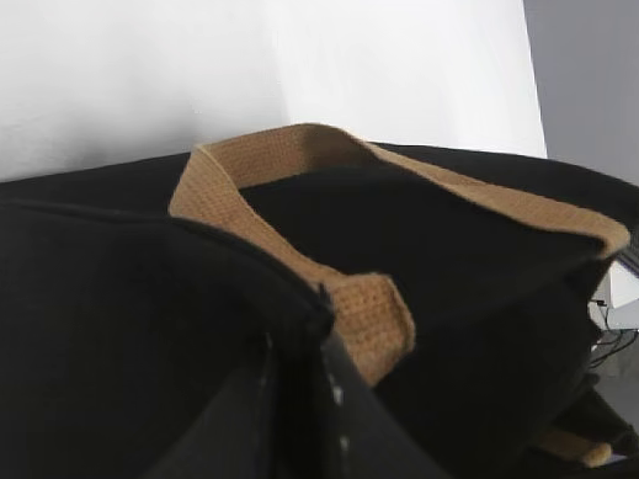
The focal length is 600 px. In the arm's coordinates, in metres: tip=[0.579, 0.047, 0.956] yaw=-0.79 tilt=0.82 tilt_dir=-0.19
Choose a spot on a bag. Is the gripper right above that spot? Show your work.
Bag: pixel (106, 362)
Where the gripper would land: (5, 311)
Gap right in the image ≈ -0.019 m (measured in the arm's xy plane; from this camera angle, the point appears right of the landing spot)
Gap up in the image ≈ -0.001 m
Image right, in the arm's axes = (cos(yaw), sin(yaw)) = (cos(-0.79), sin(-0.79)) = (0.704, -0.710)
Image up, in the arm's axes = (-sin(yaw), cos(yaw)) = (0.710, 0.704)
Move = gap right * image right + gap up * image up = -0.019 * (0.704, -0.710) + (-0.001) * (0.710, 0.704) = (-0.014, 0.013) m
New position = tip + move = (0.579, 0.047) + (-0.014, 0.013) = (0.565, 0.060) m
Length of the move = sqrt((-0.014)^2 + 0.013^2) = 0.019 m
Lined up (within 0.02 m)? 0.019 < 0.02, so yes
